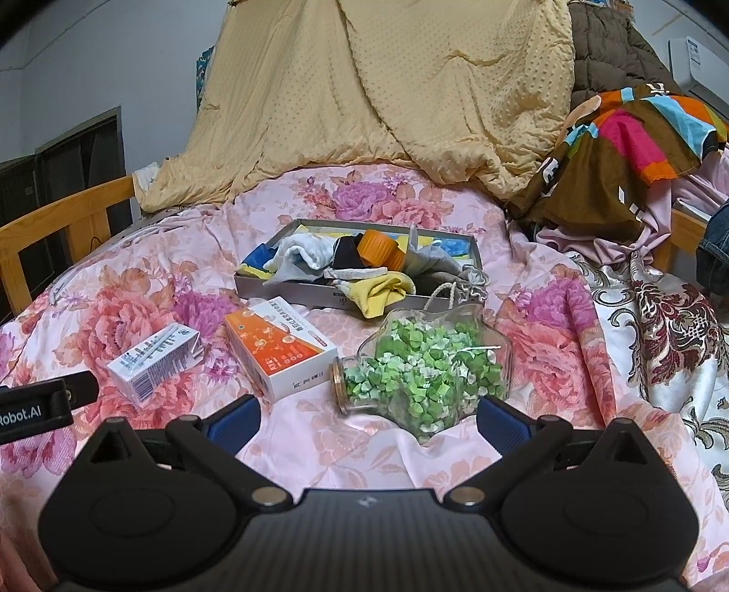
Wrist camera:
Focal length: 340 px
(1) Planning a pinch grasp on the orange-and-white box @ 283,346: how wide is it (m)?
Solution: 0.087 m.
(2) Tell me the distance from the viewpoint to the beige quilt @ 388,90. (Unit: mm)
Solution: 783 mm.
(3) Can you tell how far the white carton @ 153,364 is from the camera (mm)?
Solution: 299 mm.
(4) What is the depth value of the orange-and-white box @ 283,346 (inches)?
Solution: 12.8 in.
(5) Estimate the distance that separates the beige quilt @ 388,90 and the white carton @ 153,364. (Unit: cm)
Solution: 87.6 cm.
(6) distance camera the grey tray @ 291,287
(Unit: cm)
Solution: 44.7 cm.
